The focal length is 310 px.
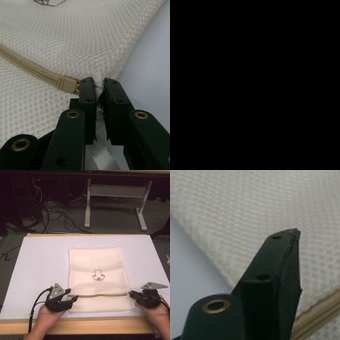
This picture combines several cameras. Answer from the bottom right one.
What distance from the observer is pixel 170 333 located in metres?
0.157

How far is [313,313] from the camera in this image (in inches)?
5.51

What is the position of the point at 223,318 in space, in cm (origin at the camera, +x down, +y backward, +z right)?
(1.3, -6.7, -0.6)

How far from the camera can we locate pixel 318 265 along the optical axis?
161 millimetres

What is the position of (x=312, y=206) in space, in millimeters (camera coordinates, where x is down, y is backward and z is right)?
(-31, -192, 36)

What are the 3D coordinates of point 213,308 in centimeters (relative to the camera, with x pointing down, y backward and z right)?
(1.2, -7.3, -0.9)

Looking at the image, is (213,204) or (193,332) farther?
(213,204)

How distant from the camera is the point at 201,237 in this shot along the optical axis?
18.3cm

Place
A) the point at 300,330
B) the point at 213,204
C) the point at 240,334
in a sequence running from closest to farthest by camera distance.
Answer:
the point at 240,334, the point at 300,330, the point at 213,204

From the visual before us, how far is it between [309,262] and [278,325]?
9.2cm

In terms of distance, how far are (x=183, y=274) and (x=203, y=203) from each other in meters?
0.048

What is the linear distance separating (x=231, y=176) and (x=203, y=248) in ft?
0.193

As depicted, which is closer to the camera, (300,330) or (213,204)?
(300,330)

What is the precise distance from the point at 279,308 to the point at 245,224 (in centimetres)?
11.7

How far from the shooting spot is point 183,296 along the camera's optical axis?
0.167 meters

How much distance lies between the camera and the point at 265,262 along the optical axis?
0.269ft

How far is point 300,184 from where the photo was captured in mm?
205

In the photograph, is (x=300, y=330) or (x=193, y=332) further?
(x=300, y=330)

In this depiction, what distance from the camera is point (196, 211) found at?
0.638 ft

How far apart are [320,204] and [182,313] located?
0.100 m

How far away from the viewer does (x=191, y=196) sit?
7.93 inches

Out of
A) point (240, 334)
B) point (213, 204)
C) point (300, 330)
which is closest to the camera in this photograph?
point (240, 334)
